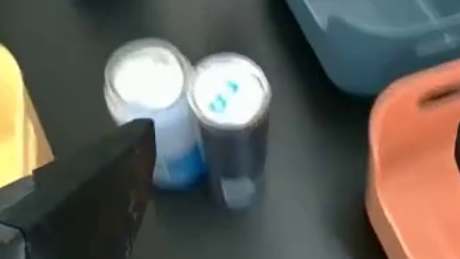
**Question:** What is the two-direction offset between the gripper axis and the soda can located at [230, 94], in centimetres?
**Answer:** The in-plane displacement from the gripper axis to the soda can located at [230, 94] amounts to 3.1 cm to the left and 6.6 cm down.

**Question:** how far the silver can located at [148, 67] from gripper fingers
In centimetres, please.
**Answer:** That's about 22.6 cm.

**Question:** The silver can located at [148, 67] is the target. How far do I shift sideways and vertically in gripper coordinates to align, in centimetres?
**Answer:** It's 8.9 cm to the left and 5.9 cm down in the gripper's frame.

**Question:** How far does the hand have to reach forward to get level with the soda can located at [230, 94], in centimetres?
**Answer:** Close to 16.9 cm.

